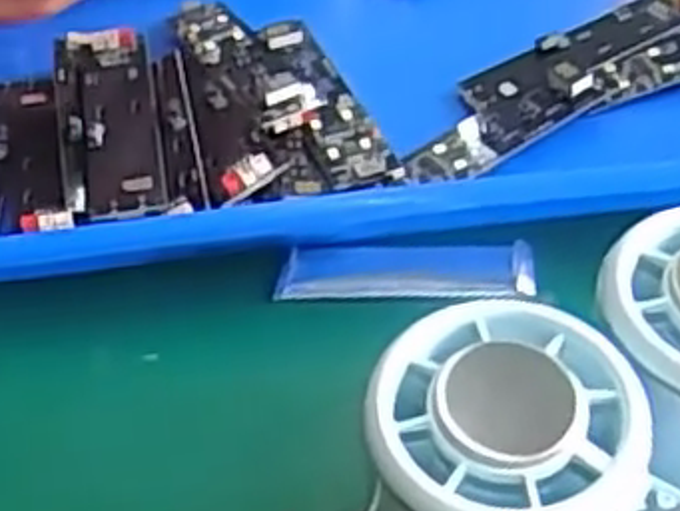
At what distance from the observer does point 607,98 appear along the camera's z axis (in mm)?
419

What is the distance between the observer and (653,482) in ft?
0.896

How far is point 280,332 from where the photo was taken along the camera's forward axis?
0.372 metres

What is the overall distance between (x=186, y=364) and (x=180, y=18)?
15.7cm

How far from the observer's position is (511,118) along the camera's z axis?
1.344 feet

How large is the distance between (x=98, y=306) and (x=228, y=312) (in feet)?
0.130

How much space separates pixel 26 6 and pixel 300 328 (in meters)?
0.147

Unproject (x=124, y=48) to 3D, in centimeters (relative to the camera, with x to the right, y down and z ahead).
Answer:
(-7.5, -7.2, 45.0)

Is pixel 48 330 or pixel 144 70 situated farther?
pixel 144 70

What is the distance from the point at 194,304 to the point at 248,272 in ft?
0.062

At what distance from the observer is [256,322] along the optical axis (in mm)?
375

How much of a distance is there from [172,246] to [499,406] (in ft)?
0.453

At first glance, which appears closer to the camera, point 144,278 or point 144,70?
point 144,278

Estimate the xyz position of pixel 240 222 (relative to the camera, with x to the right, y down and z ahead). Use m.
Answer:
(-0.029, -0.009, 0.371)

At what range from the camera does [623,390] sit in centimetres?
27.0

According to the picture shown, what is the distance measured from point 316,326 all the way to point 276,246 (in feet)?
0.098

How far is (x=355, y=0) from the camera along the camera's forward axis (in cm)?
49.0

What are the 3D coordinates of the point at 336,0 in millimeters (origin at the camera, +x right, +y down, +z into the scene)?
(-2, -97, 493)

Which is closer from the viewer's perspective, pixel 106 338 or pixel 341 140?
pixel 106 338

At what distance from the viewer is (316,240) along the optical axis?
1.272 feet

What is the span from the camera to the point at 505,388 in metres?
0.268
